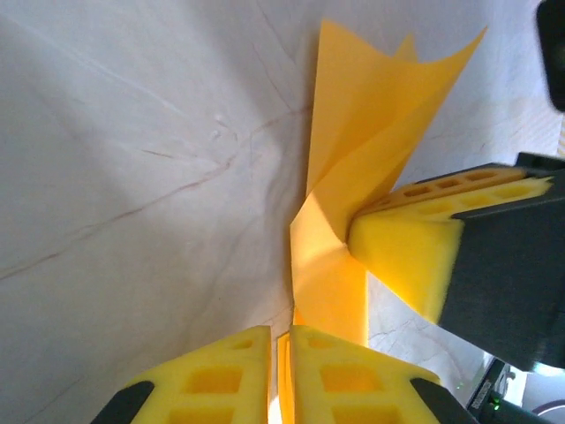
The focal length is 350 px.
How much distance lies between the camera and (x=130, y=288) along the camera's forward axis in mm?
76

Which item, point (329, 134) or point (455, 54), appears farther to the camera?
point (455, 54)

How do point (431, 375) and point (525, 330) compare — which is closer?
point (431, 375)

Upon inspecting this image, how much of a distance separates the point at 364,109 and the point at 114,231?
9.0 cm

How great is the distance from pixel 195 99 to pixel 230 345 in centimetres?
5.6

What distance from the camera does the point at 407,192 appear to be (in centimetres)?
13.8

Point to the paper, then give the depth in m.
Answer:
(371,141), 0.124 m

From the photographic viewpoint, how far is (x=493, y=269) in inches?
3.96

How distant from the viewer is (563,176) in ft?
0.363

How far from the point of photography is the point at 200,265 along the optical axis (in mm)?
88

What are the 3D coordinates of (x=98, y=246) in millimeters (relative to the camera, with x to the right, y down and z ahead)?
(-36, 7, 69)

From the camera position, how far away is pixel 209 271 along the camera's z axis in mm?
90

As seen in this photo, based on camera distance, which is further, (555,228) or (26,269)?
(555,228)

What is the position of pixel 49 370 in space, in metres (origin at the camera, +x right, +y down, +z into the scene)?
(-0.044, 0.031, 0.067)

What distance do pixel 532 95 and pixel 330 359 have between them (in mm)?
344

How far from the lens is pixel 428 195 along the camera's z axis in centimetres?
12.6

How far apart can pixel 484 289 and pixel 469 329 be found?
0.014 metres

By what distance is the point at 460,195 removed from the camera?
0.397 feet
